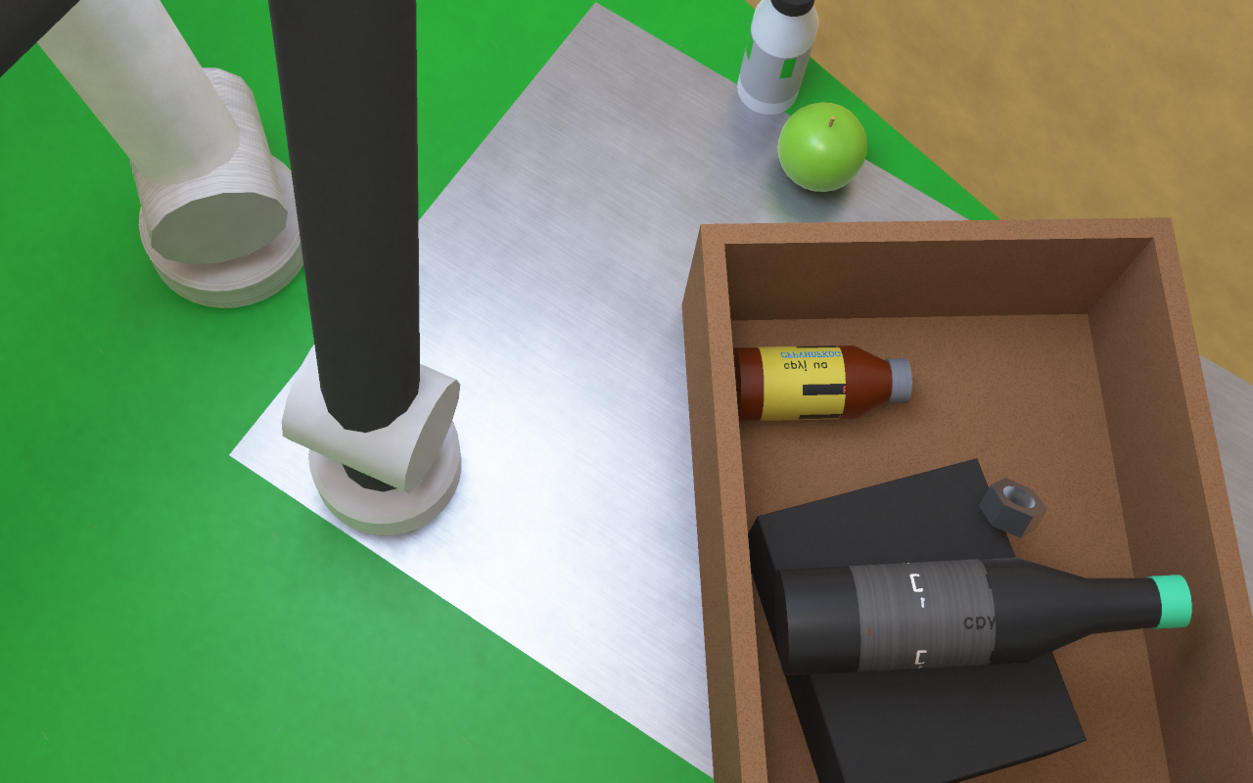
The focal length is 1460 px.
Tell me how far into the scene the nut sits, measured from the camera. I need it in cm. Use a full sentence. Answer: Measured from the camera, the nut is 87.1 cm away.
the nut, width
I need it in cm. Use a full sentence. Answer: The nut has a width of 3.5 cm.
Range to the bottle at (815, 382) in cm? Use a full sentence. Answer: Relative to the camera, the bottle at (815, 382) sits at a depth of 94.4 cm.
